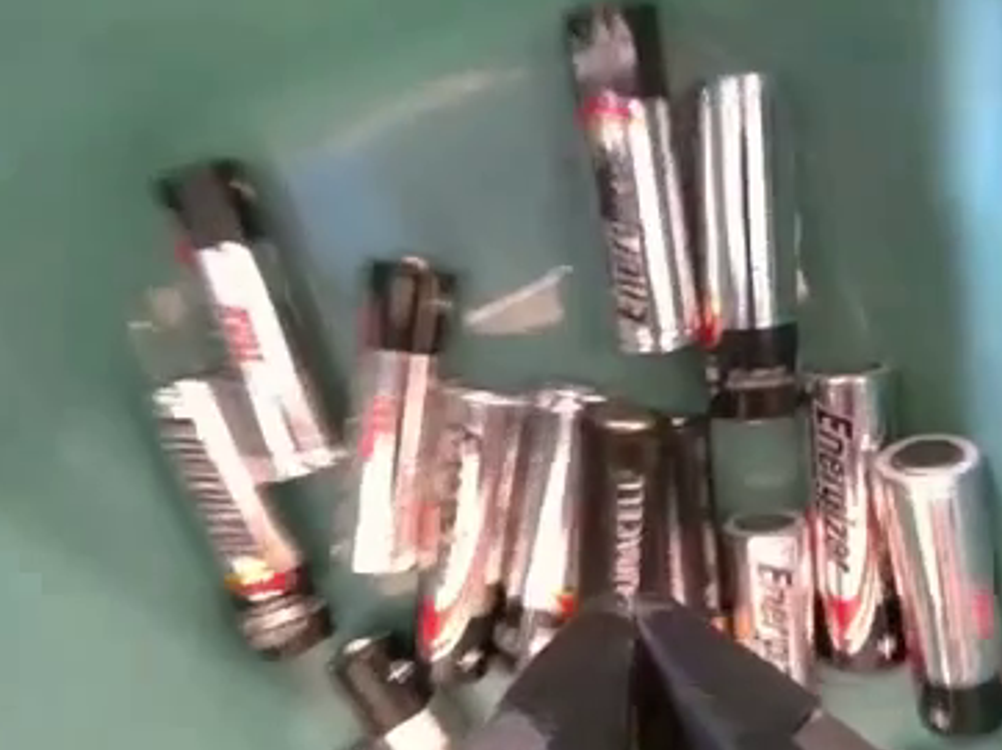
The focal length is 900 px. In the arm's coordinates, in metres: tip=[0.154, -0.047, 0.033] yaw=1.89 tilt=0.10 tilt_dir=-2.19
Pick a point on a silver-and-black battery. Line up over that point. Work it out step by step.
Silver-and-black battery: pixel (610, 31)
Going straight down, the gripper lands at: (635, 551)
Error right in the image: about -0.005 m
Error up in the image: about 0.075 m
Image right, in the arm's axes = (cos(yaw), sin(yaw)) = (cos(1.89), sin(1.89)) = (-0.314, 0.949)
Image up, in the arm's axes = (-sin(yaw), cos(yaw)) = (-0.949, -0.314)
Move = error right * image right + error up * image up = -0.005 * (-0.314, 0.949) + 0.075 * (-0.949, -0.314) = (-0.070, -0.028) m
Target = tip + move = (0.154, -0.047) + (-0.070, -0.028) = (0.084, -0.075) m
Distance to move = sqrt((-0.070)^2 + (-0.028)^2) = 0.075 m
Already lined up (within 0.02 m)? 0.075 >= 0.02, so no
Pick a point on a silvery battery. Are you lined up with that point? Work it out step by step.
Silvery battery: pixel (762, 538)
Going straight down, the gripper lands at: (635, 551)
Error right in the image: about 0.020 m
Error up in the image: about 0.002 m
Image right, in the arm's axes = (cos(yaw), sin(yaw)) = (cos(1.89), sin(1.89)) = (-0.314, 0.949)
Image up, in the arm's axes = (-sin(yaw), cos(yaw)) = (-0.949, -0.314)
Move = error right * image right + error up * image up = 0.020 * (-0.314, 0.949) + 0.002 * (-0.949, -0.314) = (-0.008, 0.018) m
Target = tip + move = (0.154, -0.047) + (-0.008, 0.018) = (0.146, -0.029) m
Distance to move = sqrt((-0.008)^2 + 0.018^2) = 0.01970 m
Lined up (within 0.02 m)? 0.01970 < 0.02, so yes
